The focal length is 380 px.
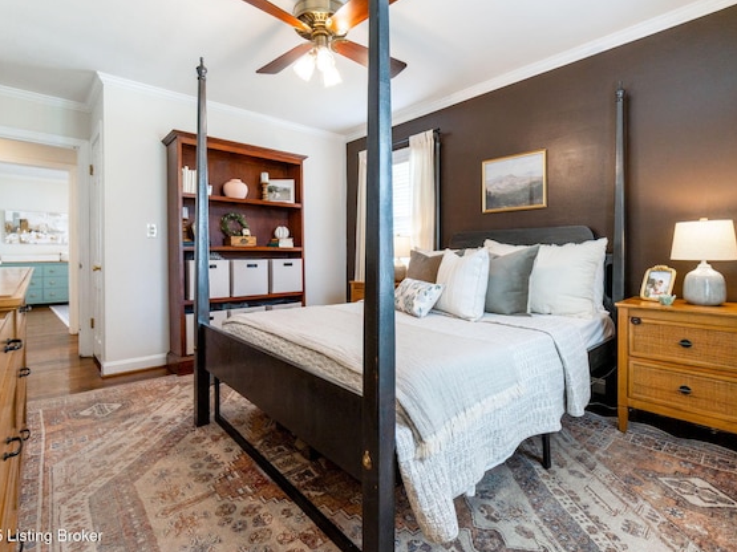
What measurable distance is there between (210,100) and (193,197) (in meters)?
1.02

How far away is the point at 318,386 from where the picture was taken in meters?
1.35

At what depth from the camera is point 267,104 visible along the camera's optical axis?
12.7ft

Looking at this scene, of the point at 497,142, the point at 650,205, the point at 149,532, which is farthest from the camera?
the point at 497,142

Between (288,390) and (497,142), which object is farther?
(497,142)

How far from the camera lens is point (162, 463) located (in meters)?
1.91

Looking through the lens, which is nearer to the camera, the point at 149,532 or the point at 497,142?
the point at 149,532

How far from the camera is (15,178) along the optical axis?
7.65 m

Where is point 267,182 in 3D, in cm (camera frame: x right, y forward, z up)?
(-106, 405, 99)

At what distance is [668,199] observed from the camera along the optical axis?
93.9 inches

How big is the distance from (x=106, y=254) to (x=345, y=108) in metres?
2.61

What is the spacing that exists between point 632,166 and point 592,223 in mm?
437

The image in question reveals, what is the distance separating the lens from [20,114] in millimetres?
3478

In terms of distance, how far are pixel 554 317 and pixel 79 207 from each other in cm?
442

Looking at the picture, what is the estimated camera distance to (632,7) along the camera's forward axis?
2.27 metres

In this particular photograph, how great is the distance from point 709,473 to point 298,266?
350 cm

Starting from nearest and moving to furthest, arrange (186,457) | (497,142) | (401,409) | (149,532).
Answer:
(401,409) < (149,532) < (186,457) < (497,142)

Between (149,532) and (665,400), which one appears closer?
(149,532)

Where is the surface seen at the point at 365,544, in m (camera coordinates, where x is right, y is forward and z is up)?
(-0.01, 1.09, -0.78)

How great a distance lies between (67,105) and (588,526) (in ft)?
16.6

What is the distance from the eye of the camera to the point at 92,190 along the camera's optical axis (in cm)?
380

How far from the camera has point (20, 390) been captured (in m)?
1.72

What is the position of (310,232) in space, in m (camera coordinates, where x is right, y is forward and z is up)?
(-0.70, 4.65, 0.53)
